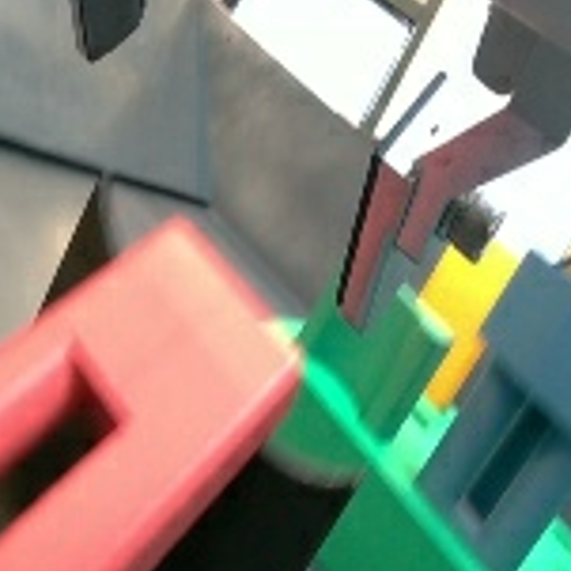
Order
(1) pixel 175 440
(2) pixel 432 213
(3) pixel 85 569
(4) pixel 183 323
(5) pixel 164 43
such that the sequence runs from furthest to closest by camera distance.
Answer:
(5) pixel 164 43 → (4) pixel 183 323 → (1) pixel 175 440 → (3) pixel 85 569 → (2) pixel 432 213

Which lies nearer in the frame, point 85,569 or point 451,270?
point 85,569

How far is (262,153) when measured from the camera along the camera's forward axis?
658 mm

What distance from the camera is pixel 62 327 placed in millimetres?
161

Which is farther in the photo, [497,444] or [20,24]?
[20,24]

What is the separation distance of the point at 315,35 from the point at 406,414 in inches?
109.13

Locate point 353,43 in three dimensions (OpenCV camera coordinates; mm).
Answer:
(317, -864, 2846)

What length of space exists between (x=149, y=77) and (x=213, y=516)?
0.443 metres

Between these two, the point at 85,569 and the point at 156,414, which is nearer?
the point at 85,569

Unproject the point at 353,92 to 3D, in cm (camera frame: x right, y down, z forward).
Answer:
(31.5, -68.6, 284.3)

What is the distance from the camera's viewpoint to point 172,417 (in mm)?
156

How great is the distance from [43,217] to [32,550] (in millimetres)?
251

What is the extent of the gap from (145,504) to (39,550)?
26 mm

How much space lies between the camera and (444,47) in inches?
172.51

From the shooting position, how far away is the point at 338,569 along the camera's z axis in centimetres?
28.9

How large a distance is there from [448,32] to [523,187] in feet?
8.200

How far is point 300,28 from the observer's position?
115.61 inches

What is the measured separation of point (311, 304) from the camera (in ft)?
2.067

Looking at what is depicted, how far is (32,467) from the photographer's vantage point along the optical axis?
19.1 cm

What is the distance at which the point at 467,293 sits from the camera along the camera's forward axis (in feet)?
1.469

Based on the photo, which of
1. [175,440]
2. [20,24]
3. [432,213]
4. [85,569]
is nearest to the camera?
[432,213]

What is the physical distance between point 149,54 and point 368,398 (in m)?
0.378

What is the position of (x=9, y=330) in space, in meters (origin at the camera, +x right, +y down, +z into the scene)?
(-0.121, 0.015, 0.246)
